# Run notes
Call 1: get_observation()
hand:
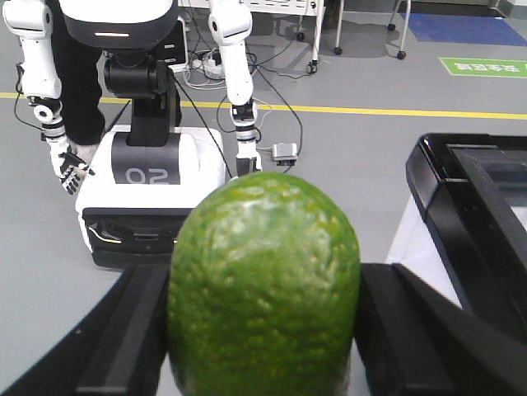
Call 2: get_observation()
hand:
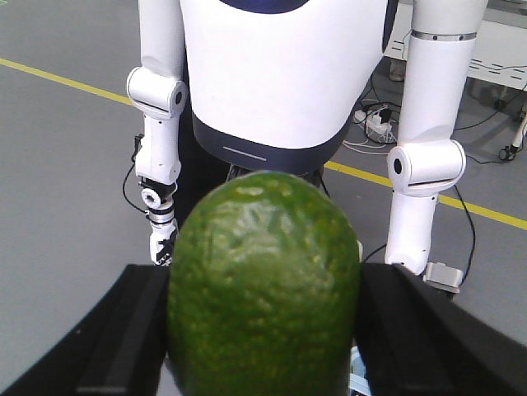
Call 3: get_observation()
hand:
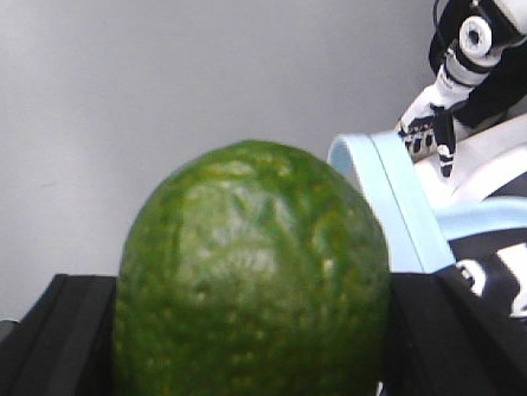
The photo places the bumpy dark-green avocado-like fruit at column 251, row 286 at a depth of 9.9 centimetres.
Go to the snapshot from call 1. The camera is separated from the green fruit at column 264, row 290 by 9.3 centimetres.
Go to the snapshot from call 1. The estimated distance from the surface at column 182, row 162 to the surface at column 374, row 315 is 123.6 centimetres.
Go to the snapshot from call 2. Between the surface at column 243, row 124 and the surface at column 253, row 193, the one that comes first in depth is the surface at column 253, row 193.
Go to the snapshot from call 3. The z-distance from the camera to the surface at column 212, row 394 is 10.1 centimetres.
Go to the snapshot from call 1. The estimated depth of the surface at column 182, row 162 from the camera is 129.3 centimetres.
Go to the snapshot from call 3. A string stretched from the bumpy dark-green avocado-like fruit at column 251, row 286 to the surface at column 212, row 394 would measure 2.0 centimetres.
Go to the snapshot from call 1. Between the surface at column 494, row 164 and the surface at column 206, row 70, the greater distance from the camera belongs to the surface at column 206, row 70.
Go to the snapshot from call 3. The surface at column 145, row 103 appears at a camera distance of 144.5 centimetres.
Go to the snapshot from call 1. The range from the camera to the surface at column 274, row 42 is 307.6 centimetres.
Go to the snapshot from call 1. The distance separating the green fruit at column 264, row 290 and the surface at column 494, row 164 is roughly 59.7 centimetres.
